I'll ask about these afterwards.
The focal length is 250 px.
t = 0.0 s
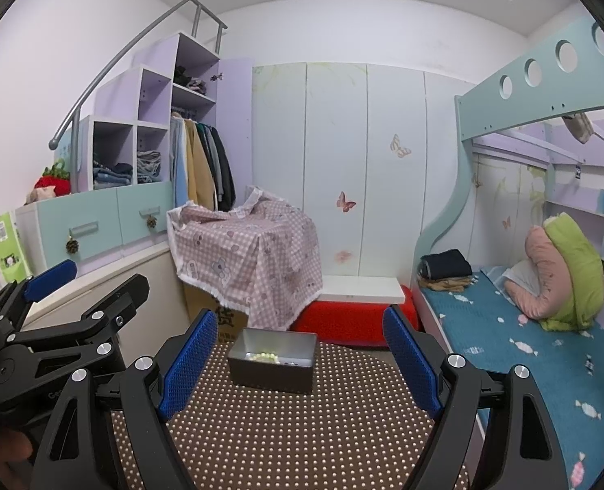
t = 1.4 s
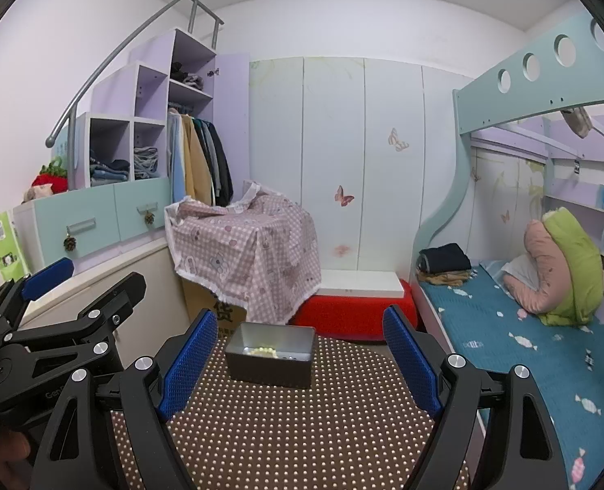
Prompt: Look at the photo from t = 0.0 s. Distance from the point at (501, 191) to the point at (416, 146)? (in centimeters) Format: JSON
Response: {"answer_cm": 73.2}

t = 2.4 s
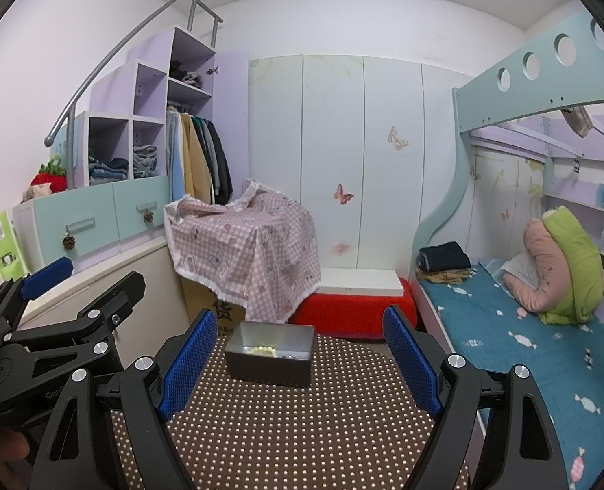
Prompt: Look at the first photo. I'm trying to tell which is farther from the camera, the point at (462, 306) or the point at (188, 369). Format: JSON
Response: {"answer": "point at (462, 306)"}

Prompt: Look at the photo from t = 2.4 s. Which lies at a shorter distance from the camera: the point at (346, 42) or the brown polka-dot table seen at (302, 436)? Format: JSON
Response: {"answer": "brown polka-dot table seen at (302, 436)"}

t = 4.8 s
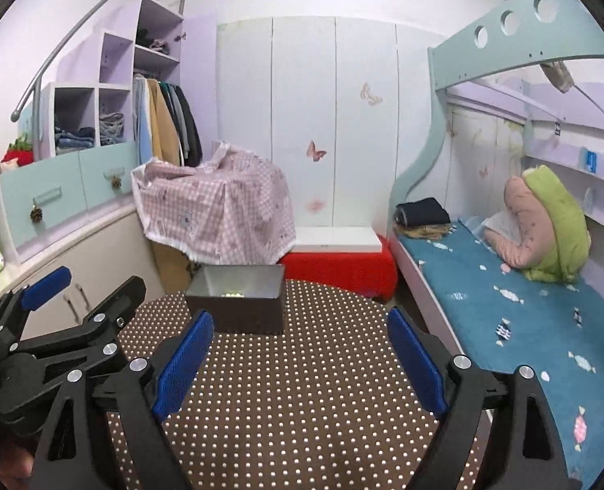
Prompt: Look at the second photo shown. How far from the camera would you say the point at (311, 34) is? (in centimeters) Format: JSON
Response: {"answer_cm": 130.7}

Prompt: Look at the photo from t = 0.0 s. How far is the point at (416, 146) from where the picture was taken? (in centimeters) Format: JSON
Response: {"answer_cm": 143.1}

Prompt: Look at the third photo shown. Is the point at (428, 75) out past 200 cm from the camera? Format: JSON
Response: {"answer": false}

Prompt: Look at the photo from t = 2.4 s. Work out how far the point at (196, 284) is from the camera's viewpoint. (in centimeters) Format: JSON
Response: {"answer_cm": 110.4}

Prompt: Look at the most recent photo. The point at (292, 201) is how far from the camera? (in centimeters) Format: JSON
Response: {"answer_cm": 166.0}

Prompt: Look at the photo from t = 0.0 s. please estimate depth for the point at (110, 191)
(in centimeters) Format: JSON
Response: {"answer_cm": 75.7}

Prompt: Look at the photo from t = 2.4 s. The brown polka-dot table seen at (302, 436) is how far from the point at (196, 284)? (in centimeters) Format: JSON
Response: {"answer_cm": 96.6}

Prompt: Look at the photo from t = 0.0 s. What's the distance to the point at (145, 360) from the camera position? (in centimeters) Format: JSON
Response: {"answer_cm": 7.0}

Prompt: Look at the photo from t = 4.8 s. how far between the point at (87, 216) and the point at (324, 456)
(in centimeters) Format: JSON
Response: {"answer_cm": 108.5}

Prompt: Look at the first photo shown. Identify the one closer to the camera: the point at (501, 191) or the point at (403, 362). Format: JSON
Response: {"answer": "point at (403, 362)"}

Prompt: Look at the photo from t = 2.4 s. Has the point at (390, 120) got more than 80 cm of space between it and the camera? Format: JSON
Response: {"answer": true}

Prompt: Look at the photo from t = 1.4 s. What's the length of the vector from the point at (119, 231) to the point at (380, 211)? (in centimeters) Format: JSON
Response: {"answer_cm": 147.9}

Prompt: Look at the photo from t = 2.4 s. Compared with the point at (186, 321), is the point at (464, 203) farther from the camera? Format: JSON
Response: {"answer": true}

